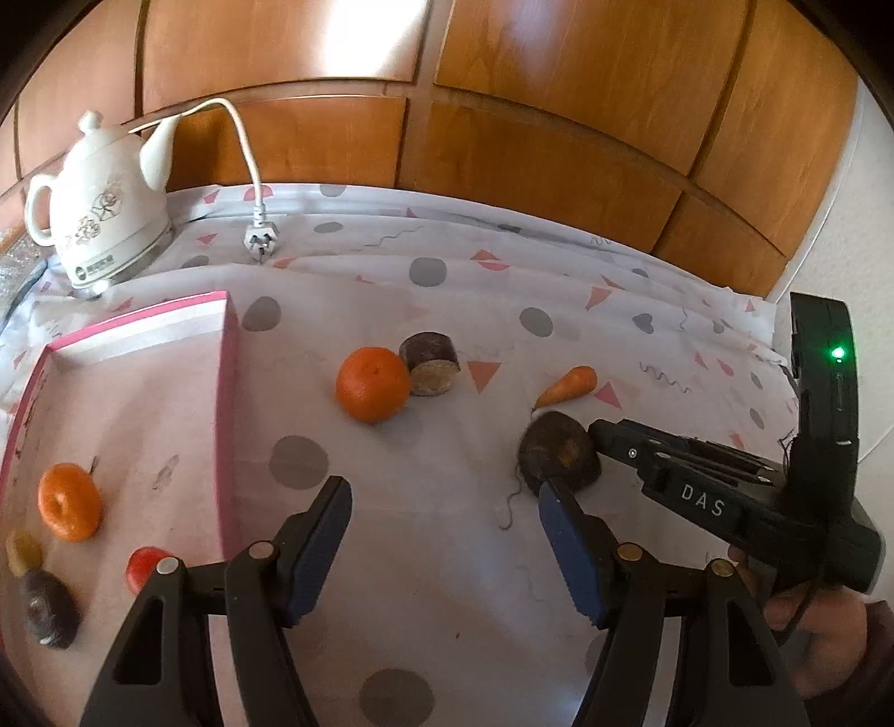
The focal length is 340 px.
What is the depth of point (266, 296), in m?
0.216
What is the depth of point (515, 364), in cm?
24.1
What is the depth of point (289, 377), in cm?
18.7
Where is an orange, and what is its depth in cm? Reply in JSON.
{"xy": [374, 377], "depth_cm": 16.4}
